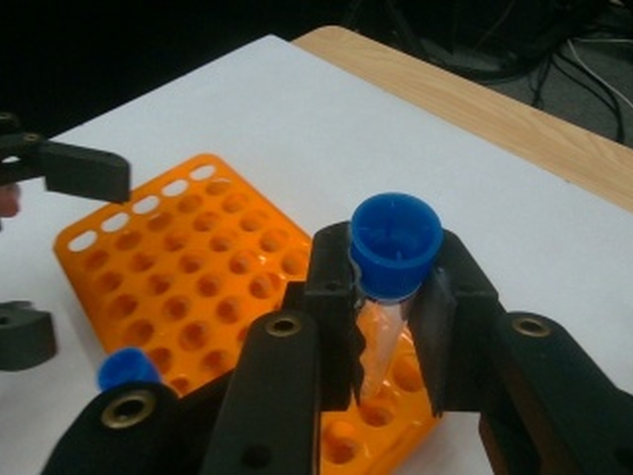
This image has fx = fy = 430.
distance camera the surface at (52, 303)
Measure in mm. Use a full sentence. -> The range from the camera to the surface at (52, 303) is 317 mm.
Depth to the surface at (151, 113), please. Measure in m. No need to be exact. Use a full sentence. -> The distance between the lens and the surface at (151, 113) is 0.46 m.
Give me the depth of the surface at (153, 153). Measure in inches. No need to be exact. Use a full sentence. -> In this image, the depth of the surface at (153, 153) is roughly 16 in.
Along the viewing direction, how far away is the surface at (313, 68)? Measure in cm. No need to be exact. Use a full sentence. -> The distance from the camera to the surface at (313, 68) is 48 cm.
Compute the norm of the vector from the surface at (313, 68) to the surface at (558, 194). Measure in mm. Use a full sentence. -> The distance separating the surface at (313, 68) and the surface at (558, 194) is roughly 295 mm.
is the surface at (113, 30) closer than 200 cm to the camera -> yep
